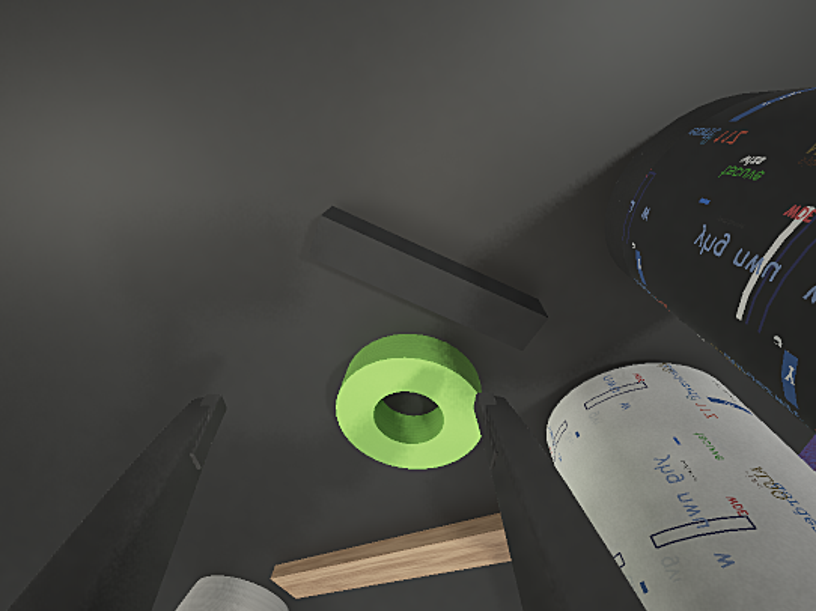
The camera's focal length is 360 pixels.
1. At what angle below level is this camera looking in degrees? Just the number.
63
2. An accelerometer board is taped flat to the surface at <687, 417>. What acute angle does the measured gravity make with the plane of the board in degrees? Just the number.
0
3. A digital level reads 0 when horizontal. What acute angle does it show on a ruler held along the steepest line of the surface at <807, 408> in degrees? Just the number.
89
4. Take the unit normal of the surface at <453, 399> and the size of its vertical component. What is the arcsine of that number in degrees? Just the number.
90
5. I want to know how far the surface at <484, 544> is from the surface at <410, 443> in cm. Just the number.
10.1
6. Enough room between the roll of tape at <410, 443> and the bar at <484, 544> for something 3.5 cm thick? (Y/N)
Y
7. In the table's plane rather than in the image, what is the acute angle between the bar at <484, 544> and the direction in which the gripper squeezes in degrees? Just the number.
34
